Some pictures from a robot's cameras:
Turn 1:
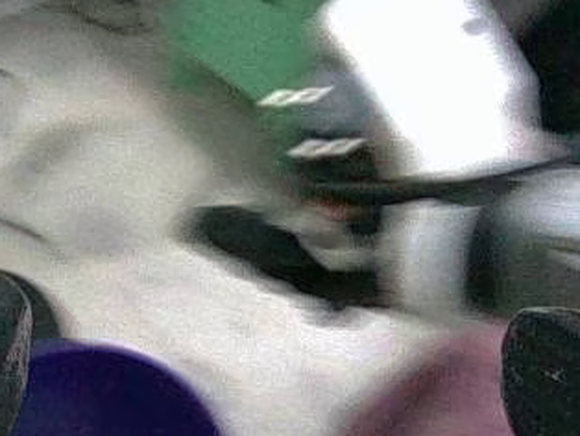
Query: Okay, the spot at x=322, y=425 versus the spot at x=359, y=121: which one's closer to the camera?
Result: The spot at x=359, y=121
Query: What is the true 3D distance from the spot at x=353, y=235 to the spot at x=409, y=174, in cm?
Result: 3.7 cm
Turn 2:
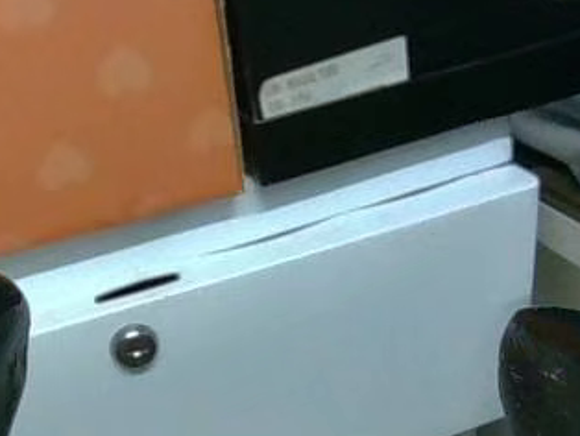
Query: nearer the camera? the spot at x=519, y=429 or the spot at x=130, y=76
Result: The spot at x=519, y=429
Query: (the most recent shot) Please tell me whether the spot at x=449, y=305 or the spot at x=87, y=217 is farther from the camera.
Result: The spot at x=449, y=305
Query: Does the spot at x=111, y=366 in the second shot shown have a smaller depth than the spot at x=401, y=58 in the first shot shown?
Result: No
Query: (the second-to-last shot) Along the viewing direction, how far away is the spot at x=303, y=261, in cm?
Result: 28.3 cm
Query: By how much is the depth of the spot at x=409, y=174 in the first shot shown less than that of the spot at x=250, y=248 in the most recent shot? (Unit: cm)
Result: 11.7 cm
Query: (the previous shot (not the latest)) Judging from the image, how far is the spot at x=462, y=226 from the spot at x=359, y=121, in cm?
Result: 4.3 cm
